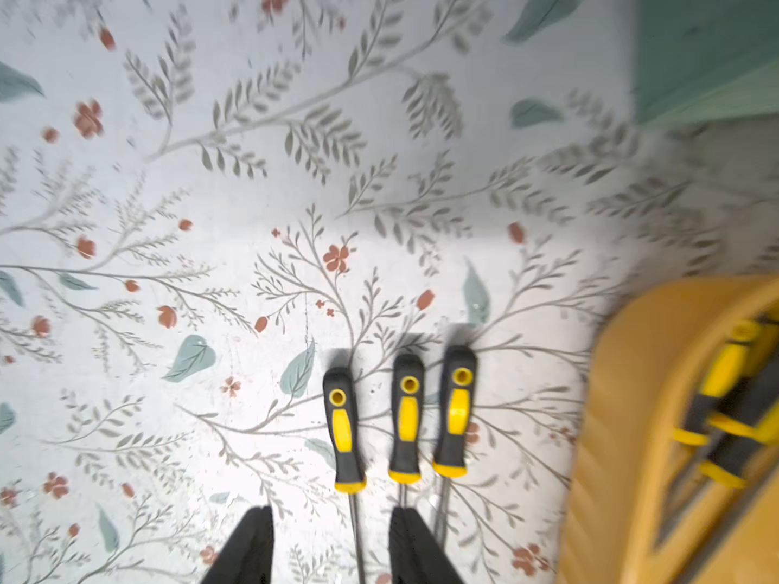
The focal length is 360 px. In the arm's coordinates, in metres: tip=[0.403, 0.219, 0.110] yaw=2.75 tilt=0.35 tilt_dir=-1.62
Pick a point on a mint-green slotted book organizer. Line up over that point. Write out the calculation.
Mint-green slotted book organizer: pixel (729, 57)
Going straight down, the gripper lands at: (359, 400)
Gap right in the picture ~ 0.121 m
Gap up in the picture ~ 0.127 m
Picture right, in the arm's axes = (cos(yaw), sin(yaw)) = (cos(2.75), sin(2.75)) = (-0.924, 0.382)
Picture up, in the arm's axes = (-sin(yaw), cos(yaw)) = (-0.382, -0.924)
Move = gap right * picture right + gap up * picture up = 0.121 * (-0.924, 0.382) + 0.127 * (-0.382, -0.924) = (-0.160, -0.071) m
Goal = tip + move = (0.403, 0.219) + (-0.160, -0.071) = (0.243, 0.148) m
Distance to move = sqrt((-0.160)**2 + (-0.071)**2) = 0.175 m
Lined up already (within 0.02 m)? 0.175 >= 0.02, so no
